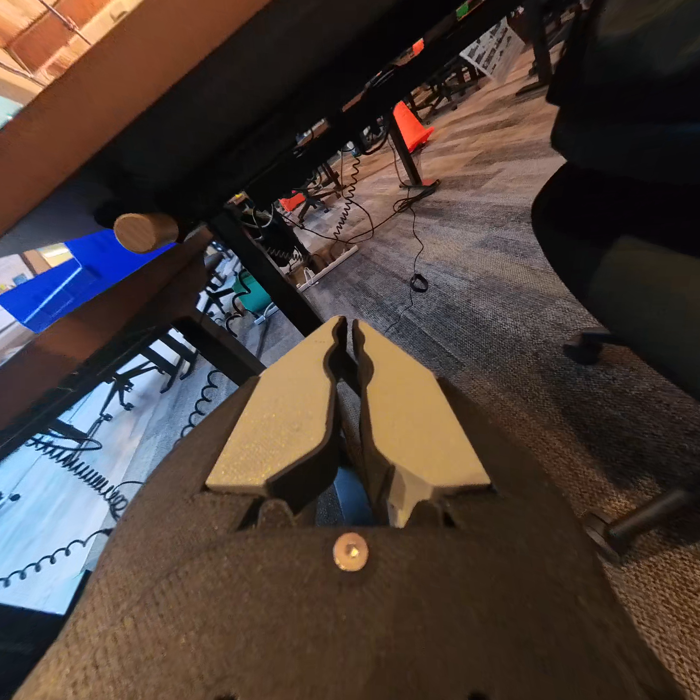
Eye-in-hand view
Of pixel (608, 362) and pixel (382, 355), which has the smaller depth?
pixel (382, 355)
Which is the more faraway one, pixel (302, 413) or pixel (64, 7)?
pixel (64, 7)
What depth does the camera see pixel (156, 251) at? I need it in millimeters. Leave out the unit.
538
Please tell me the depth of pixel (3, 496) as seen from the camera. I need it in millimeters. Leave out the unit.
2582
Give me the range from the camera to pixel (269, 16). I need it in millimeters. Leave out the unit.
181
